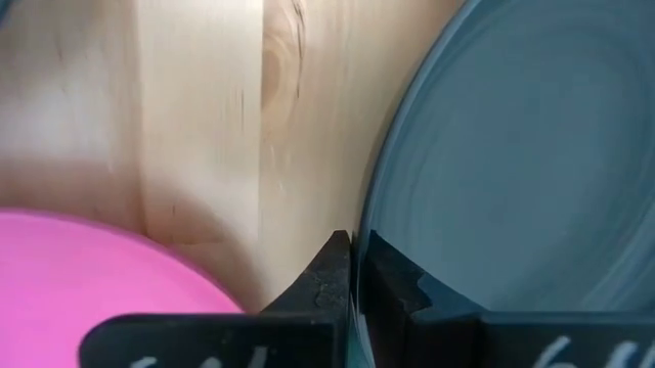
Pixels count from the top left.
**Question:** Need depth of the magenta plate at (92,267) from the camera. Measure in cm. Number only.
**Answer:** 12.5

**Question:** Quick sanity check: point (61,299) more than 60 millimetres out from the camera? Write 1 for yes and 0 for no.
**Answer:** 1

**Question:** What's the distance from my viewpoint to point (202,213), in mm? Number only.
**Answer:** 139

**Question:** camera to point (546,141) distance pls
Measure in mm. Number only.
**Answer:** 145

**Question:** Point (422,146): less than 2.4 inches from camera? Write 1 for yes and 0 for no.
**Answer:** 0

